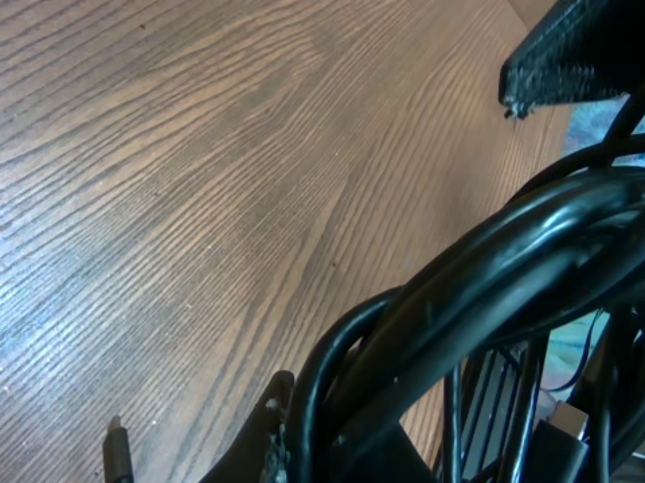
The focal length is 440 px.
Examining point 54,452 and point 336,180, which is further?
point 336,180

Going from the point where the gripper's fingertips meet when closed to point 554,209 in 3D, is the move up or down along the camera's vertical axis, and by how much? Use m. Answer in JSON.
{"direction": "up", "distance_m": 0.039}

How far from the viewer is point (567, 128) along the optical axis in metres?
0.764

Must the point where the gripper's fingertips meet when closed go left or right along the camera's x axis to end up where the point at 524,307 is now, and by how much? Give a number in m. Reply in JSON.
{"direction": "right", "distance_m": 0.031}

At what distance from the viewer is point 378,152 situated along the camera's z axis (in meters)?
0.431

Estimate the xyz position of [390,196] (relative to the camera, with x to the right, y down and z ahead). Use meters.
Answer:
(0.066, -0.044, 0.422)

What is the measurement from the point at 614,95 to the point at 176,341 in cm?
25.2

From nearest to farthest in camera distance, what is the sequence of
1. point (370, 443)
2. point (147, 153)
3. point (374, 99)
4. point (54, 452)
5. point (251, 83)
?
point (370, 443) → point (54, 452) → point (147, 153) → point (251, 83) → point (374, 99)

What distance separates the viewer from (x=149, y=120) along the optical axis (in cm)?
29.8

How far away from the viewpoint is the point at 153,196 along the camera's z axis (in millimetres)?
284

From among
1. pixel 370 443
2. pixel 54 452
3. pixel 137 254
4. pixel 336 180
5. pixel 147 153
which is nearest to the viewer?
pixel 370 443

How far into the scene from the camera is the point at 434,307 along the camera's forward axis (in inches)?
2.62

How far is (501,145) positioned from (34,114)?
536 millimetres

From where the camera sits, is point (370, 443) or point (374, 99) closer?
point (370, 443)

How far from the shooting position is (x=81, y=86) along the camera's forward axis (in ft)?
0.910

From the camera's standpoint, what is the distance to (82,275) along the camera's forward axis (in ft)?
0.807

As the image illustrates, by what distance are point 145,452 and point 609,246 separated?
0.815 feet

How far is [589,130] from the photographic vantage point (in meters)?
0.790

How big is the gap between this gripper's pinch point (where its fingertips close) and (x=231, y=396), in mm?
198

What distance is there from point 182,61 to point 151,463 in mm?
272

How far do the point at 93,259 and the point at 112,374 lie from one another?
66 mm

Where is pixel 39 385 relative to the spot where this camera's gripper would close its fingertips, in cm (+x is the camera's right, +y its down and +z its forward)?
(-14.2, 3.8, 12.4)

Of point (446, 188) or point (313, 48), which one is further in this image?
point (446, 188)

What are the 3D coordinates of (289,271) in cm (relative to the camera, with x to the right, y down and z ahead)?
(-2.4, 2.3, 32.9)

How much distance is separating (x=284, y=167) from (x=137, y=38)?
138 millimetres

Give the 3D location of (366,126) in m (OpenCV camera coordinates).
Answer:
(0.044, -0.114, 0.433)

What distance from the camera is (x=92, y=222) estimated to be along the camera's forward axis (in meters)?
0.257
